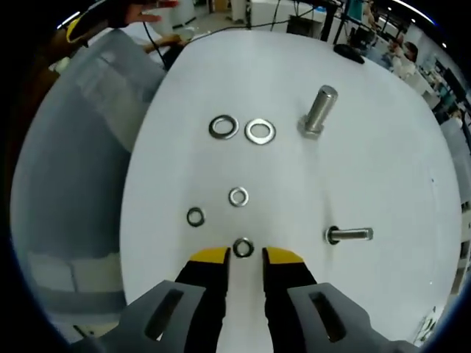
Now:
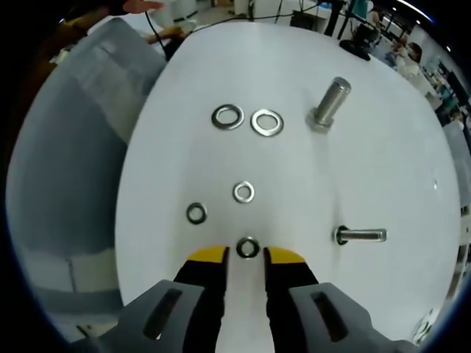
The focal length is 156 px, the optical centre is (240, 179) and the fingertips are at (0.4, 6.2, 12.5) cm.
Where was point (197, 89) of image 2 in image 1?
[195, 100]
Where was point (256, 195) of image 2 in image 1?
[250, 199]
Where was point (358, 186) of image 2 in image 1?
[348, 188]
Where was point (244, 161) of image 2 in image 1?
[239, 168]
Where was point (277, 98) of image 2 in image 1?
[271, 106]
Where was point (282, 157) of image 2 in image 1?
[274, 163]
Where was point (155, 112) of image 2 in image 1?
[156, 122]
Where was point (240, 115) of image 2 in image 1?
[235, 124]
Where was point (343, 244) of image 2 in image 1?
[334, 244]
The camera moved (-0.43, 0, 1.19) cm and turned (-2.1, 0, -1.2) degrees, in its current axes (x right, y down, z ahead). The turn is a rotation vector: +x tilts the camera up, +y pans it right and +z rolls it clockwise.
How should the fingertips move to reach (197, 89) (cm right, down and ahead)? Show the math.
Match in image 1: (195, 100)
Lens distortion: too large to triangulate
Depth by eye ≈ 17.3 cm
Right of the camera ≈ -5.6 cm
Down from the camera ≈ -11.7 cm
Offset = (right, down, depth) - fingertips = (-5.6, -11.7, 17.3) - (0.4, 6.2, 12.5) = (-6.0, -17.9, 4.8) cm
Is that point where the fingertips would close? no
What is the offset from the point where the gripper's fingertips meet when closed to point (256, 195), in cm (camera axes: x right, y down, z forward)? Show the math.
Match in image 1: (250, 199)
Lens distortion: small
Corrected for the turn = (250, 199) rotated by (2.1, 0, 1.2) degrees = (250, 193)
Shift in x = 250 - 256 = -6 px, too small to triangulate
Depth by eye ≈ 13.2 cm
Right of the camera = (x - centre x) * depth / focal length = (256 - 240) * 13.2 / 156 = 1.4 cm
Down from the camera = (y - centre y) * depth / focal length = (195 - 179) * 13.2 / 156 = 1.4 cm
Offset = (right, down, depth) - fingertips = (1.4, 1.4, 13.2) - (0.4, 6.2, 12.5) = (1.0, -4.8, 0.7) cm
Is that point where the fingertips would close? no
